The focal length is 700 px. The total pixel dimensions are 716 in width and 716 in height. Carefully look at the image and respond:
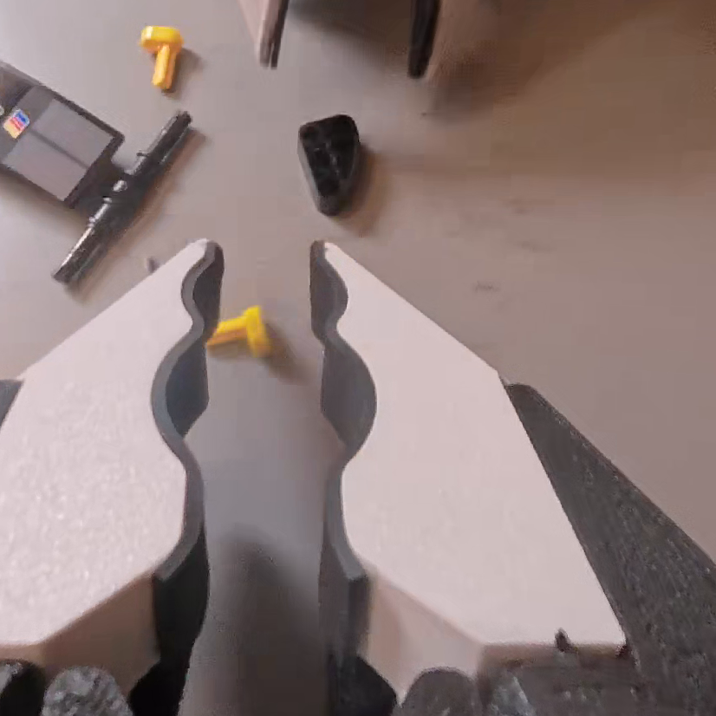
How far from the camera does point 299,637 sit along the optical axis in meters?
0.149

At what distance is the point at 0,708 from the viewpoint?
5.7cm

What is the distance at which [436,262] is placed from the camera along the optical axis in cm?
17.6

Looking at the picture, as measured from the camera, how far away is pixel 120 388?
0.298ft

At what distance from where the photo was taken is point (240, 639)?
14.7 cm

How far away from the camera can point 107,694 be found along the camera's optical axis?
0.059 m

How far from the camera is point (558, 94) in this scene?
7.64 inches

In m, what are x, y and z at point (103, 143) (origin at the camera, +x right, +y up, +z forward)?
(-0.066, 0.055, 0.168)

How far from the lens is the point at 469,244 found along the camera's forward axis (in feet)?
0.586

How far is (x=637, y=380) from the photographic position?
0.568 feet

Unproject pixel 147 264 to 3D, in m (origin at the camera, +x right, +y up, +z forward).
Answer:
(-0.054, 0.024, 0.168)
